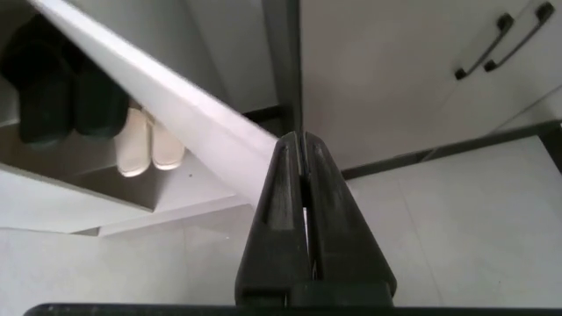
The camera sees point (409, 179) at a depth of 100.3 centimeters.
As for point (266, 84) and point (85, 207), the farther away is point (266, 84).
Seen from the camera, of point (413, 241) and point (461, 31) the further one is point (413, 241).
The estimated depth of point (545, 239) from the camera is 93.1 centimeters.
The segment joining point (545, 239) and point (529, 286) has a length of 16.4 centimeters.
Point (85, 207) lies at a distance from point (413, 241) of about 95.7 centimeters.
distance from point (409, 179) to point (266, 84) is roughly 58.9 centimeters
